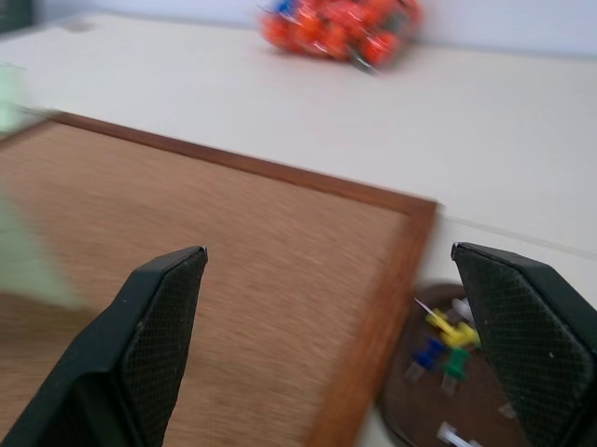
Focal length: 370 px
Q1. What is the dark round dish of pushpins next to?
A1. The dish of pushpins is next to the wood-framed cork board.

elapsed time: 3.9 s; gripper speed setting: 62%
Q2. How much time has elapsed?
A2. The elapsed time is 3.9 s.

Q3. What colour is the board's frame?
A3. Reddish brown

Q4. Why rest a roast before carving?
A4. Resting lets the juices settle so the meat stays moist when it is cut.

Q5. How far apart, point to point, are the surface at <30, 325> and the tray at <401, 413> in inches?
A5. Around 6.8 inches

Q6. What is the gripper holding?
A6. Nothing

